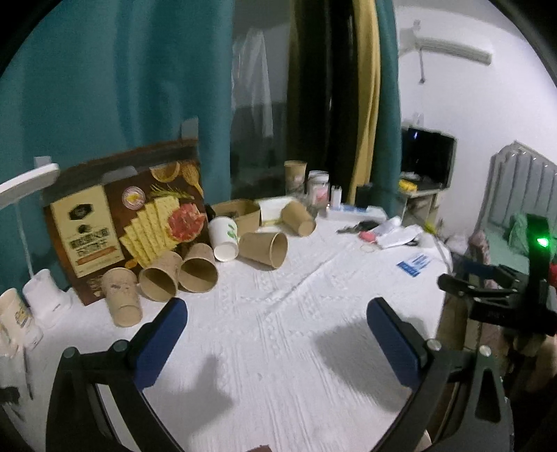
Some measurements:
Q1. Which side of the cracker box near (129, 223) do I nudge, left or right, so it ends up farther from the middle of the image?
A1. Right

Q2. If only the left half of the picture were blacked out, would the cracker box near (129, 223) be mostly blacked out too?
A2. Yes

